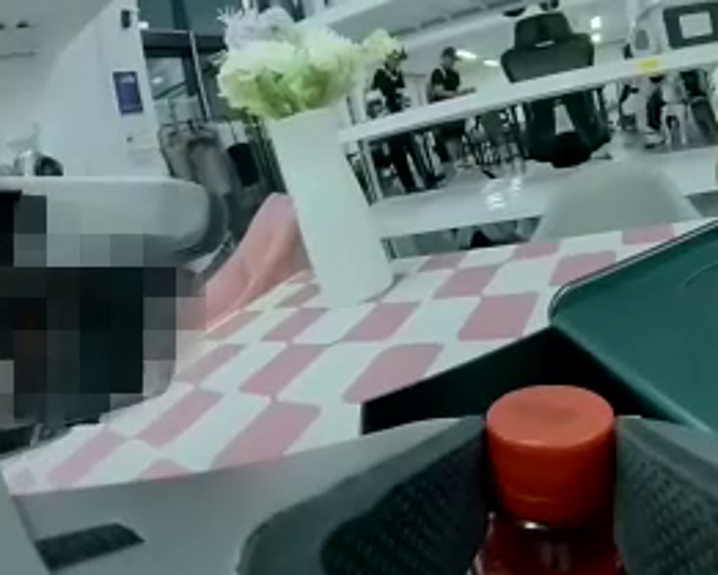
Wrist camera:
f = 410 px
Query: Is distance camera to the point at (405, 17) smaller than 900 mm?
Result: No
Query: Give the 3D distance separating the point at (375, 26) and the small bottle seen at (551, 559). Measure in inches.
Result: Roughly 73.2 in
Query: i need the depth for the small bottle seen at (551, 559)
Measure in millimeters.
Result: Roughly 102 mm
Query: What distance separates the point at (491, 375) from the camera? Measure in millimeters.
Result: Roughly 218 mm
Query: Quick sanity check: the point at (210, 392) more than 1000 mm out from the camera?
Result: No
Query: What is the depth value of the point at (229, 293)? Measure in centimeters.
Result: Roughly 166.4 cm
